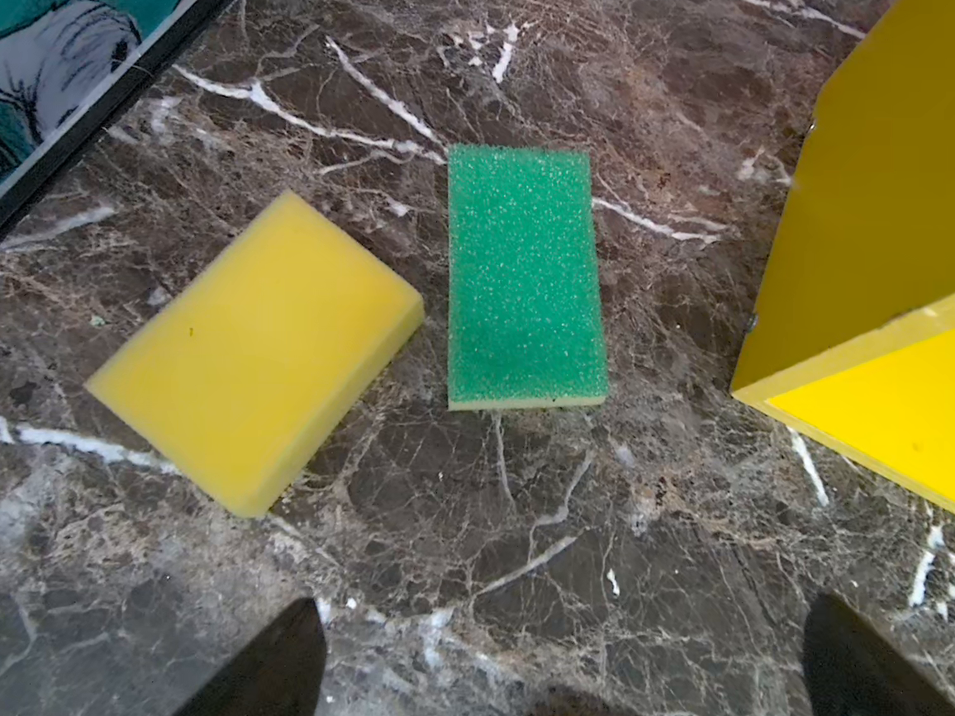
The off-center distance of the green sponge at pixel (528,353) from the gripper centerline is one centimetre left.
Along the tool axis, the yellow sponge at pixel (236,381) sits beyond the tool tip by eleven centimetres.
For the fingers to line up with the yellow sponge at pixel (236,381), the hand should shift twelve centimetres left.
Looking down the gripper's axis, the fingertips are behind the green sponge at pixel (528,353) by fourteen centimetres.
